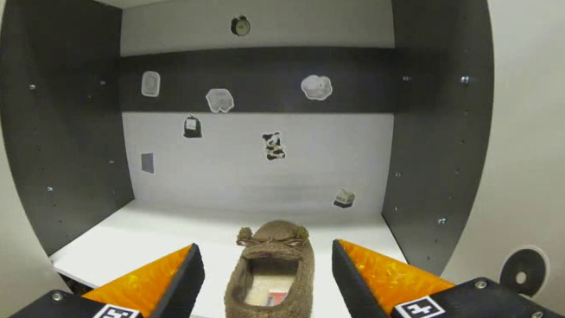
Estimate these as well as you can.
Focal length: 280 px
Q1. depth of point (x=209, y=196)
Report lengths in cm. Tell me briefly.
A1. Roughly 53 cm.

Q2. Point (x=403, y=156): more than 25 cm from the lens or not? True or false?
A2. true

Q3. closest to cam between point (x=191, y=206) and point (x=320, y=22)? Answer in a sentence.
A3. Point (x=320, y=22) is the nearer one.

Q4. If I'm looking through this camera, how far away is point (x=298, y=82)? Report lengths in cm. Answer in a sentence.
A4. I'd estimate 44 cm.

Q5. Report the depth value at point (x=199, y=153). Report lengths in cm. Tell me briefly.
A5. 49 cm from the camera.

Q6. What's the distance to point (x=357, y=53) from the camera position? Report lengths in cm. Tell me briefly.
A6. 41 cm or so.

